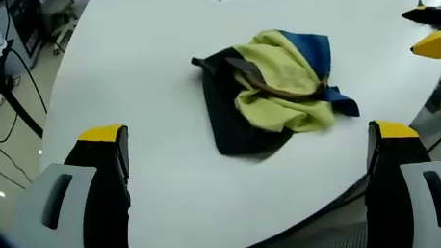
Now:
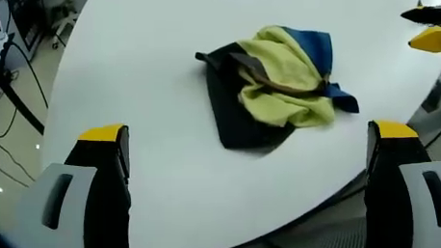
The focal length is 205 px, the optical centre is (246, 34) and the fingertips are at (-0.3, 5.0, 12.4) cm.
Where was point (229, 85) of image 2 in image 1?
[225, 90]
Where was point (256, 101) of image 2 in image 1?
[252, 106]
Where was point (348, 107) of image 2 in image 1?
[348, 111]
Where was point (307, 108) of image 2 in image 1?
[305, 113]
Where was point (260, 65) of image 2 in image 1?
[256, 69]
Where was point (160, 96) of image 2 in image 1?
[157, 102]
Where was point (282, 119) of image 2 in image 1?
[279, 124]
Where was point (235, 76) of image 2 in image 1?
[231, 81]
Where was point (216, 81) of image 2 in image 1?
[212, 87]
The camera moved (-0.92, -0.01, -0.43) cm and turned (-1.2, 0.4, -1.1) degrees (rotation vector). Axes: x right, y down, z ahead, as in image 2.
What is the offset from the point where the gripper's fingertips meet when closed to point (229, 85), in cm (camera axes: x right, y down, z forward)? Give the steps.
In image 1: (225, 90)
Lens distortion: small
Corrected for the turn = (225, 90) rotated by (1.2, -0.4, 1.1) degrees = (223, 85)
Shift in x = 223 - 229 = -6 px, too small to triangulate
Depth by eye ≈ 31.3 cm
Right of the camera ≈ -2.7 cm
Down from the camera ≈ 7.9 cm
From the fingertips = (right, down, depth) - fingertips = (-2.7, 7.9, 31.3) - (-0.3, 5.0, 12.4) = (-2.4, 2.9, 18.9) cm
Is that point where the fingertips would close? no
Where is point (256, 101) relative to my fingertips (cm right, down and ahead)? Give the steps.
In image 1: (252, 106)
Lens distortion: small
Corrected for the turn = (252, 106) rotated by (1.2, -0.4, 1.1) degrees = (249, 101)
Shift in x = 249 - 256 = -7 px, too small to triangulate
Depth by eye ≈ 29.9 cm
Right of the camera ≈ 1.6 cm
Down from the camera ≈ 10.2 cm
From the fingertips = (right, down, depth) - fingertips = (1.6, 10.2, 29.9) - (-0.3, 5.0, 12.4) = (1.9, 5.2, 17.5) cm
Is that point where the fingertips would close? no
